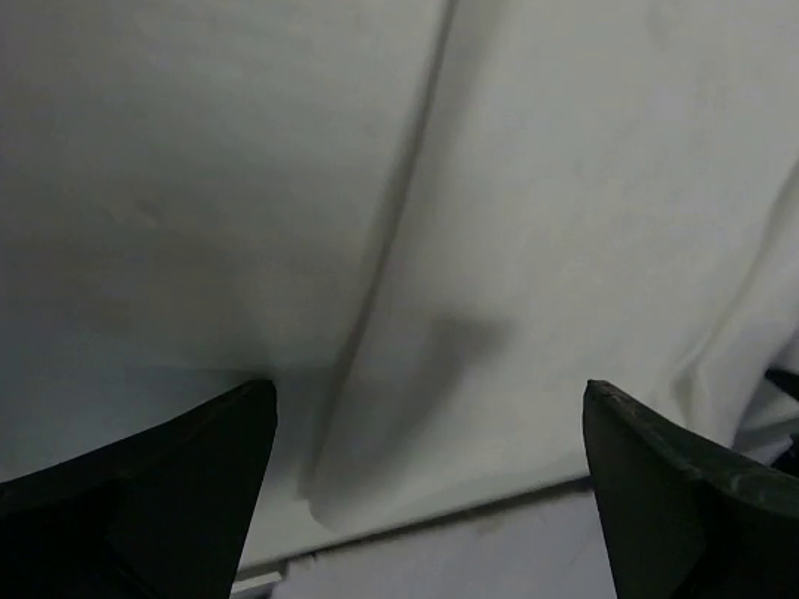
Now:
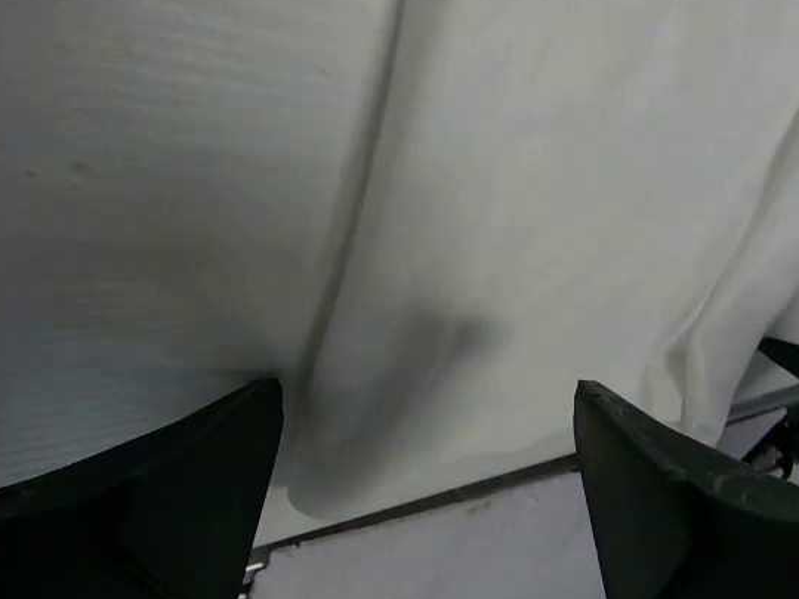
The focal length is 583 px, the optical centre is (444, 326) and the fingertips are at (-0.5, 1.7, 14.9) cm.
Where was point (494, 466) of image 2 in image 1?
[506, 486]
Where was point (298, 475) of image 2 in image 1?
[321, 486]
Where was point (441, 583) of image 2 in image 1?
out of view
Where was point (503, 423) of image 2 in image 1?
[517, 444]
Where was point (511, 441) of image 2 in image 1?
[523, 461]
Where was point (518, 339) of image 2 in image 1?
[534, 362]
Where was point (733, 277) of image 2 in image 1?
[737, 311]
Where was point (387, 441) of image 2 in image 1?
[406, 457]
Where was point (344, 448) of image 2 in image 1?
[364, 462]
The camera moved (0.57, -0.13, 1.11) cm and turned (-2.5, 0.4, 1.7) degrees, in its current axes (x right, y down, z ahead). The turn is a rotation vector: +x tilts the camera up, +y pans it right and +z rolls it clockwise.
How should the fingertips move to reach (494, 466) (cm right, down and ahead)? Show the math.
Same point in image 1: (506, 486)
Lens distortion: small, but the parallax is too slight for a reliable depth
Depth by eye: about 24.1 cm
Right of the camera = (x - centre x) * depth / focal length = (494 - 444) * 24.1 / 583 = 2.1 cm
Down from the camera = (y - centre y) * depth / focal length = (466 - 326) * 24.1 / 583 = 5.8 cm
From the fingertips = (right, down, depth) - fingertips = (2.1, 5.8, 24.1) - (-0.5, 1.7, 14.9) = (2.6, 4.1, 9.2) cm
Between the fingers? no
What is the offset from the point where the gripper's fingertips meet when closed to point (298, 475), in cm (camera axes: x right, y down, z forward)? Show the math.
Same point in image 1: (321, 486)
Lens distortion: small
Without the rotation = (321, 486) rotated by (2.5, -0.4, -1.7) degrees = (323, 463)
Shift in x = 323 - 298 = 25 px
Pixels from centre = 323 - 444 = -121 px
Depth = (focal length * move right - pixels from centre * move ahead) / shift = (583 * 0.57 - (-121) * 1.11) / 25 = (332.31 - (-134.31)) / 25 = 466.62 / 25 = 18.7 cm
Right of the camera = (x - centre x) * depth / focal length = (298 - 444) * 18.7 / 583 = -4.7 cm
Down from the camera = (y - centre y) * depth / focal length = (475 - 326) * 18.7 / 583 = 4.8 cm
From the fingertips = (right, down, depth) - fingertips = (-4.7, 4.8, 18.7) - (-0.5, 1.7, 14.9) = (-4.2, 3.1, 3.8) cm
Between the fingers? no
